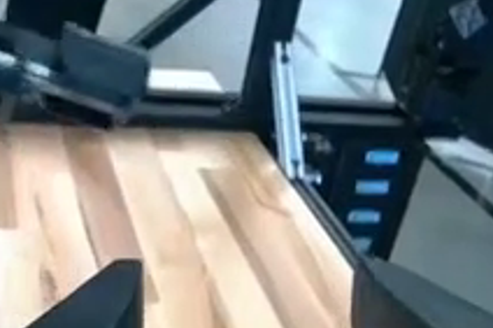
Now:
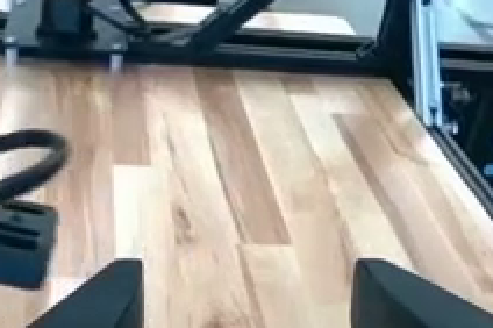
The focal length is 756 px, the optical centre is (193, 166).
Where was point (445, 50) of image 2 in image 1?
[304, 103]
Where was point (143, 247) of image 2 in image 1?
[9, 314]
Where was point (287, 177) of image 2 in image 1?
[154, 234]
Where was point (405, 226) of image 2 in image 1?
[270, 278]
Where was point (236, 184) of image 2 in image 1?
[104, 244]
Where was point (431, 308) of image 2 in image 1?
on the gripper
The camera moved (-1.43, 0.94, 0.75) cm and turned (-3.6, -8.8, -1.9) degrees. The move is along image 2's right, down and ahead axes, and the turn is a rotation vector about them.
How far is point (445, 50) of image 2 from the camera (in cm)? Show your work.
Match in image 1: (304, 103)
Lens distortion: small
With the camera's turn undone = (304, 103) rotated by (3.6, 8.8, 1.9) degrees = (431, 58)
Disparity in x = 431 − 445 = -14 px
Pixels from centre = 431 − 193 = 238 px
Depth = (focal length × move right − pixels from centre × move ahead) ÷ disparity = (756 × (-1.43) − 238 × 0.75) ÷ (-14) = (-1081.08 − 178.5) ÷ (-14) = -1259.58 ÷ (-14) = 90.0 cm
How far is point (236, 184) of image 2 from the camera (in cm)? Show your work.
Match in image 1: (104, 244)
Lens distortion: small
With the camera's turn undone = (104, 244) rotated by (3.6, 8.8, 1.9) degrees = (219, 195)
Disparity in x = 219 − 236 = -17 px
Pixels from centre = 219 − 193 = 26 px
Depth = (focal length × move right − pixels from centre × move ahead) ÷ disparity = (756 × (-1.43) − 26 × 0.75) ÷ (-17) = (-1081.08 − 19.5) ÷ (-17) = -1100.58 ÷ (-17) = 64.7 cm
